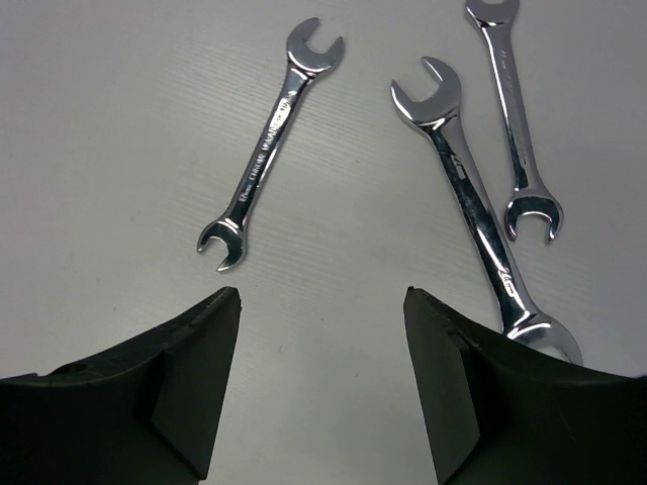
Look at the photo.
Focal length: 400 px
Is the lone wrench seen at (270, 136) nearer than 10 cm to the camera or not? Return a boolean.
False

the depth at the spot at (459, 98)? Report lengths in cm. Round it.
Roughly 25 cm

Looking at this photo, what's the depth of the spot at (80, 348)? Report lengths in cm. Round it.
Roughly 29 cm

How far is the spot at (337, 20) from the lone wrench seen at (270, 136)? Report lengths in cm. Round it.
Roughly 9 cm

Tell me the distance between the camera and the spot at (437, 83). Report lengths in cm. Round it.
Roughly 26 cm

